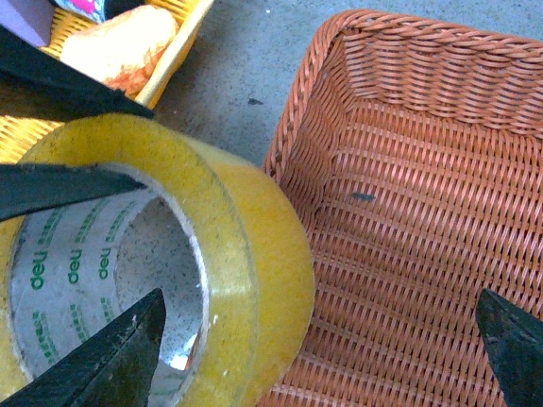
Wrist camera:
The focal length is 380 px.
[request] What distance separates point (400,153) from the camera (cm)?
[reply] 28.3 cm
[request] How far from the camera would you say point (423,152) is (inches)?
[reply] 11.0 in
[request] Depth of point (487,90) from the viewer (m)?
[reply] 0.266 m
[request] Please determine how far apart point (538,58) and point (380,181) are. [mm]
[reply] 126 mm
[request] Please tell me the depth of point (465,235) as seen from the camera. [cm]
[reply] 25.9 cm
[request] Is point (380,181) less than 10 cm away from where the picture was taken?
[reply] no
